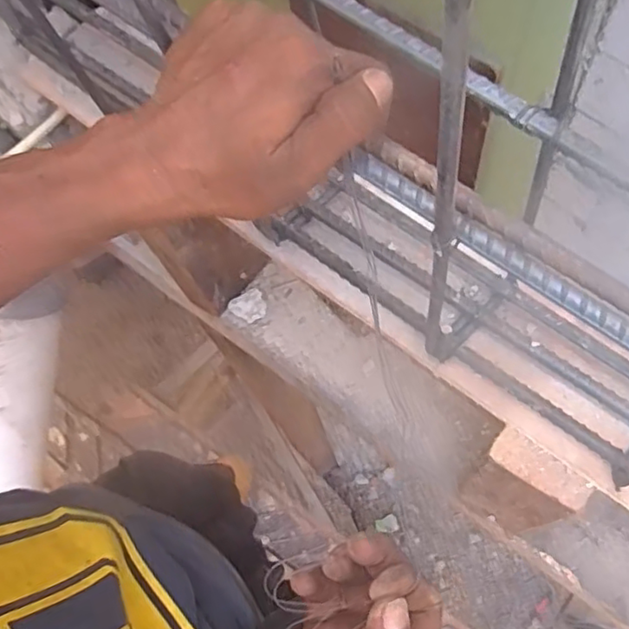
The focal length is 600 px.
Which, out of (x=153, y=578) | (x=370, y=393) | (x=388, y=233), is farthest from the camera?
(x=370, y=393)

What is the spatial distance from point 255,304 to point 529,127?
504mm

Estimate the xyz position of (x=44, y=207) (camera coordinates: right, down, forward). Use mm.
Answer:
(-119, -45, 303)

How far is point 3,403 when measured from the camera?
2.703 feet

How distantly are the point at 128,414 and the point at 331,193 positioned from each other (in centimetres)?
104.7

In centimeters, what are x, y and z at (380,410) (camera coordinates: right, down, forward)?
(8.2, 11.6, 69.9)

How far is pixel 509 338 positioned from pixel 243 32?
10.28 inches

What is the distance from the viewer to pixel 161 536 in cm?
44.6

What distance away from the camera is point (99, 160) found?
0.30 metres

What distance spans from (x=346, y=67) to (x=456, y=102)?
0.10 meters

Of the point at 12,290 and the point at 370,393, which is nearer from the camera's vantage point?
the point at 12,290

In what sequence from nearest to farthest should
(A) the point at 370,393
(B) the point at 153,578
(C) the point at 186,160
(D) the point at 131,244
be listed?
(C) the point at 186,160
(B) the point at 153,578
(A) the point at 370,393
(D) the point at 131,244

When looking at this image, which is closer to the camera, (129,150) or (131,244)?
(129,150)

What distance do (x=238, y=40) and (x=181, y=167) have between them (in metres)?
0.06

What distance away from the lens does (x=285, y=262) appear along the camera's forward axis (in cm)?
48.4

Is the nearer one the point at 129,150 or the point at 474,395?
the point at 129,150

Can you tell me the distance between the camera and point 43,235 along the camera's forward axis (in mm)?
306

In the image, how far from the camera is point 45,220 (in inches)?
11.98

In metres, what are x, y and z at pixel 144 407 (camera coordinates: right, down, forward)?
(-0.371, 0.221, 1.408)

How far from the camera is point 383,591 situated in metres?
0.27

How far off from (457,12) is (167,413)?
1.33 m

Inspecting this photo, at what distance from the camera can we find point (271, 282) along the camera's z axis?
78.6 cm

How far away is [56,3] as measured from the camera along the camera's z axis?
1.894 feet
